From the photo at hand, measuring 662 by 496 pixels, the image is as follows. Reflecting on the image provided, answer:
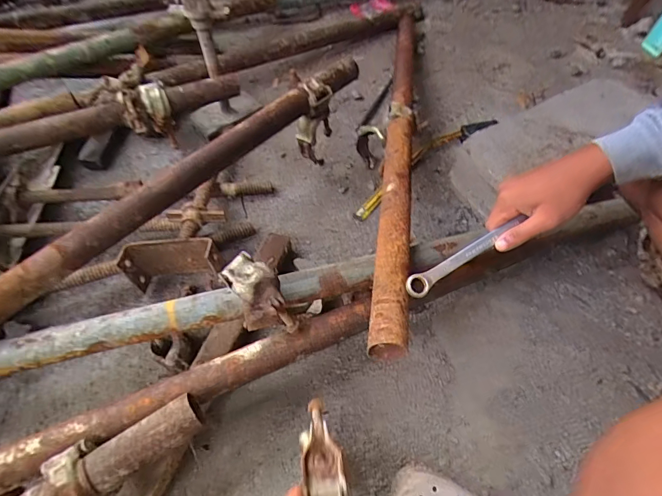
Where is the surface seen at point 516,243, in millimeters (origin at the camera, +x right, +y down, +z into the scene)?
(209, -5, 448)

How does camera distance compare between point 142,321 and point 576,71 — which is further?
point 576,71

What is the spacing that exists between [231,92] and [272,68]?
0.282m

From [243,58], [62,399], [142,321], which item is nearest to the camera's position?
[142,321]

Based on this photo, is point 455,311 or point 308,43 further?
point 308,43

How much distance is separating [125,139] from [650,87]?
130.5 cm

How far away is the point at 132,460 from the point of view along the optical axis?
438 mm

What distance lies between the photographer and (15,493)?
0.479 m

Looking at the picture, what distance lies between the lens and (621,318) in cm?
66.9

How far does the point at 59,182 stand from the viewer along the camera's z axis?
861mm

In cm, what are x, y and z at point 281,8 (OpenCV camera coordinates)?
(-15.1, -73.2, 121.0)

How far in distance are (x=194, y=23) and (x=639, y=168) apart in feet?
2.462

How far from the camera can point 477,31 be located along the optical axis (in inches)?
47.91

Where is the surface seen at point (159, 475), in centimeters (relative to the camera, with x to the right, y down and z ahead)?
(-23.2, 30.7, 53.3)

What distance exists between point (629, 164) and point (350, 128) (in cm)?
66.6

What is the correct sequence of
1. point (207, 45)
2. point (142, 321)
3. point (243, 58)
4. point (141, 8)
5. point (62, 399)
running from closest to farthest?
point (142, 321)
point (62, 399)
point (207, 45)
point (243, 58)
point (141, 8)

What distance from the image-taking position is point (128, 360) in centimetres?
65.1

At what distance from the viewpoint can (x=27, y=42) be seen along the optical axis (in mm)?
840

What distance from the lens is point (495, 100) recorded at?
1004 millimetres

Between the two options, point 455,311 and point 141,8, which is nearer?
point 455,311

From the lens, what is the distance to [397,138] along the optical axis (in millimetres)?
734

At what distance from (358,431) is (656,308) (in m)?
0.547

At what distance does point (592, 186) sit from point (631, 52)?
39.68 inches
